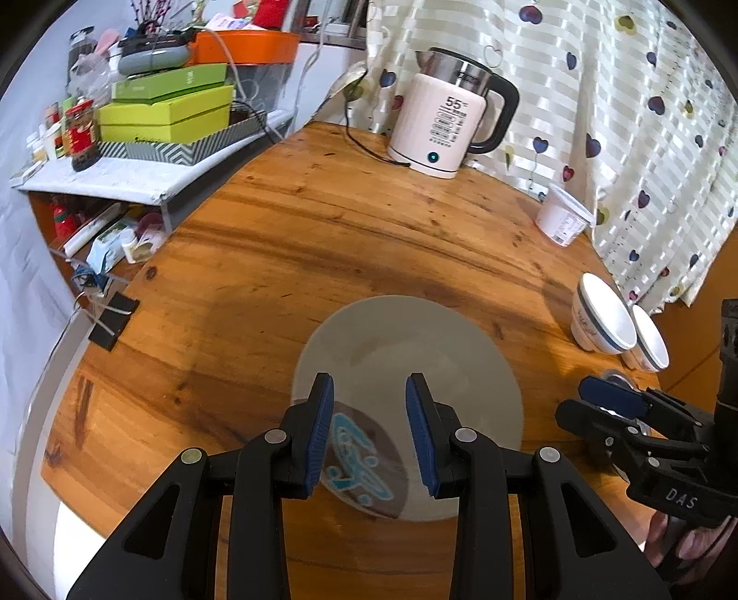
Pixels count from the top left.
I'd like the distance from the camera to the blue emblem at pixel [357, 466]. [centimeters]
around 13 cm

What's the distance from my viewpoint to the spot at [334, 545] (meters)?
around 0.12 m

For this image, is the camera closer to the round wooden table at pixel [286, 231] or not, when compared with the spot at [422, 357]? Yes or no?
no

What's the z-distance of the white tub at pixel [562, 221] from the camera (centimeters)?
around 41 cm

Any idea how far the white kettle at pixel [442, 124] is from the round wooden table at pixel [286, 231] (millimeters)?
around 331 mm

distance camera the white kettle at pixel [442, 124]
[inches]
around 15 in

